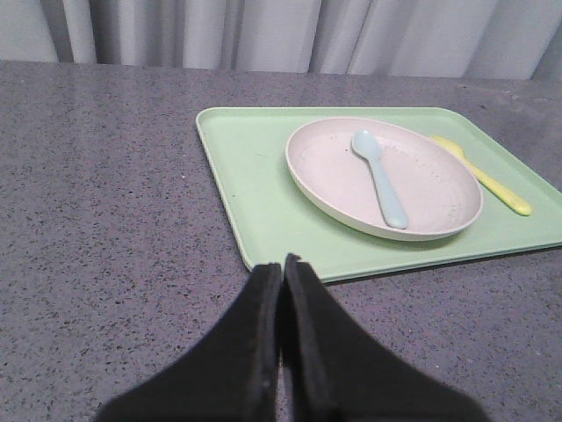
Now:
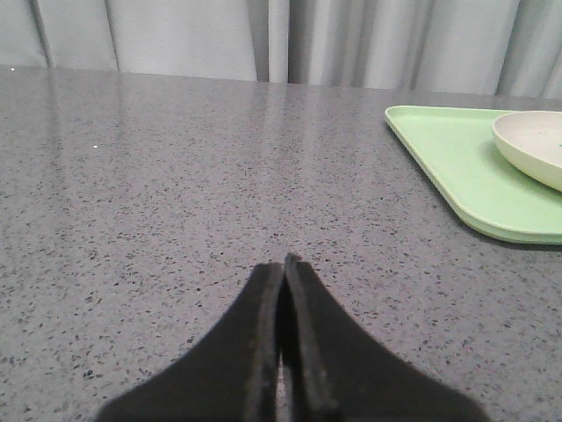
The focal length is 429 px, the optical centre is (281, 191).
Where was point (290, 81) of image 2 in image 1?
[99, 58]
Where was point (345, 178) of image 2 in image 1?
[147, 221]
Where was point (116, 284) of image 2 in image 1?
out of view
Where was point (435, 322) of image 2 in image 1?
hidden
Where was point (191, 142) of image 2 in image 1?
out of view
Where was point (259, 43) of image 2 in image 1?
[55, 18]
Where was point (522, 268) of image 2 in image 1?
hidden
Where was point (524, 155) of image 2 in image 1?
[303, 188]
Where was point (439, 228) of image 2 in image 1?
[226, 277]
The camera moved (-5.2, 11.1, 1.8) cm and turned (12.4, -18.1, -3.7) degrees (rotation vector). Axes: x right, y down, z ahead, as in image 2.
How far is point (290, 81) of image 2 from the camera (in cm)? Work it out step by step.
Match in image 1: (99, 58)
Lens distortion: small
Corrected for the turn = (99, 58) rotated by (-12.4, 18.1, 3.7) degrees = (254, 155)
Disparity in y = 155 - 81 = 74 px
Pixels from centre = 155 - 191 = -36 px
Depth = (focal length · move down - pixels from centre · move ahead) / disparity = (429 · 11.1 - (-36) · 1.8) / 74 = (4761.9 - (-64.8)) / 74 = 4826.7 / 74 = 65.2 cm
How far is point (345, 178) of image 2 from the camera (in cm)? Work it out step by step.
Match in image 1: (147, 221)
Lens distortion: small
Corrected for the turn = (147, 221) rotated by (-12.4, 18.1, 3.7) degrees = (280, 310)
Disparity in y = 310 - 178 = 132 px
Pixels from centre = 310 - 191 = 119 px
Depth = (focal length · move down - pixels from centre · move ahead) / disparity = (429 · 11.1 - 119 · 1.8) / 132 = (4761.9 - 214.2) / 132 = 4547.7 / 132 = 34.5 cm
